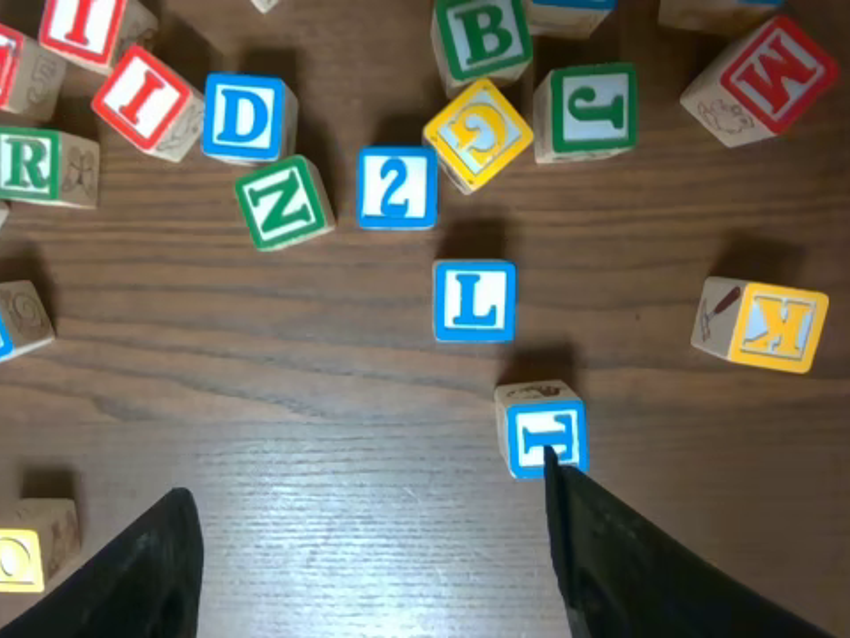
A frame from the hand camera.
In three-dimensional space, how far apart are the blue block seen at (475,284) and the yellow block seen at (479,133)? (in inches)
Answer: 2.2 in
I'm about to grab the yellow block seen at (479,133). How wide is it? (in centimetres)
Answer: 3.1 cm
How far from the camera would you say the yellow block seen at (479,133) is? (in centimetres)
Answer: 20.9 cm
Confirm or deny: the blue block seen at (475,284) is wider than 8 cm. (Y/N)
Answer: N
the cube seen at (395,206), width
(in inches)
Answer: 1.1 in
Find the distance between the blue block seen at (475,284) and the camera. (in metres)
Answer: 0.217 m
